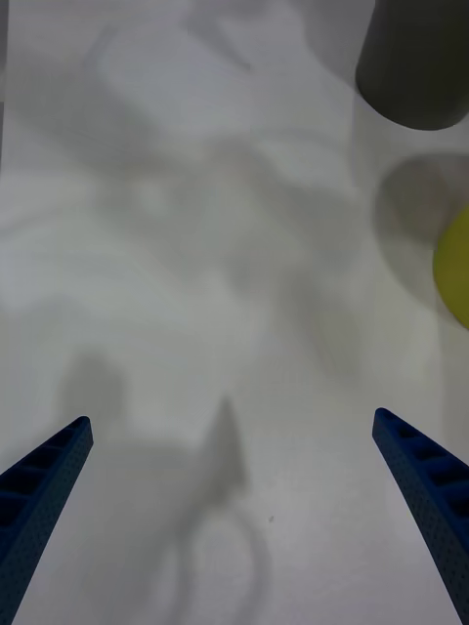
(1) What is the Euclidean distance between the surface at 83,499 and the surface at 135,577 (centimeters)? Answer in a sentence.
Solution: The surface at 83,499 and the surface at 135,577 are 6.5 centimeters apart.
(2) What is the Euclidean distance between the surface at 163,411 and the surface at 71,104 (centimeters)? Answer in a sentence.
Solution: The surface at 163,411 and the surface at 71,104 are 35.6 centimeters apart.
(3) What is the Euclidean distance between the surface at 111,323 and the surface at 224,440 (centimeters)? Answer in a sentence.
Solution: The surface at 111,323 and the surface at 224,440 are 13.8 centimeters apart.
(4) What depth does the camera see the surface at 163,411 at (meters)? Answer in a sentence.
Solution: In this image, the depth of the surface at 163,411 is roughly 0.311 meters.
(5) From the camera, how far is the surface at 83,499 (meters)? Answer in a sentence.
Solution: Relative to the camera, the surface at 83,499 sits at a depth of 0.280 meters.
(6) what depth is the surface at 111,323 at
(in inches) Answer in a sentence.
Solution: The depth of the surface at 111,323 is 13.1 inches.
